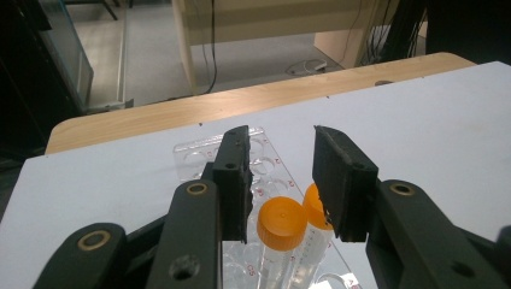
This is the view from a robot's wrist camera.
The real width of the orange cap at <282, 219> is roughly 0.020 m.
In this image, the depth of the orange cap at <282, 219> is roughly 0.109 m.
